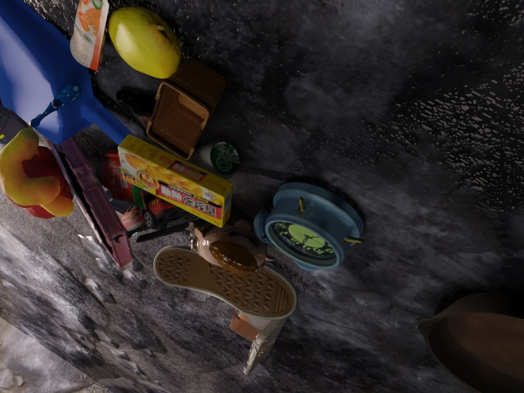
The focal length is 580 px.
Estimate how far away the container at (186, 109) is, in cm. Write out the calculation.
Edge pixels: (205, 64), (163, 147)
Physical size ≈ 10.7 cm
Apparent size = √((205 - 163)² + (147 - 64)²) = 93 px
Distance from the camera = focal length · physical size / apparent size = 580 · 10.7 / 93 = 66.7 cm
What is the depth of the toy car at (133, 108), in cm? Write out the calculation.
Edge pixels: (115, 95), (154, 107)
Physical size ≈ 5.2 cm
Apparent size = √((154 - 115)² + (107 - 95)²) = 41 px
Distance from the camera = focal length · physical size / apparent size = 580 · 5.2 / 41 = 73.6 cm
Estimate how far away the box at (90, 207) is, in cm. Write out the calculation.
Edge pixels: (61, 143), (128, 264)
Physical size ≈ 21.3 cm
Apparent size = √((128 - 61)² + (264 - 143)²) = 138 px
Distance from the camera = focal length · physical size / apparent size = 580 · 21.3 / 138 = 89.5 cm
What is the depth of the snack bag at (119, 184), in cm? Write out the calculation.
Edge pixels: (108, 151), (145, 209)
Physical size ≈ 10.1 cm
Apparent size = √((145 - 108)² + (209 - 151)²) = 69 px
Distance from the camera = focal length · physical size / apparent size = 580 · 10.1 / 69 = 84.9 cm
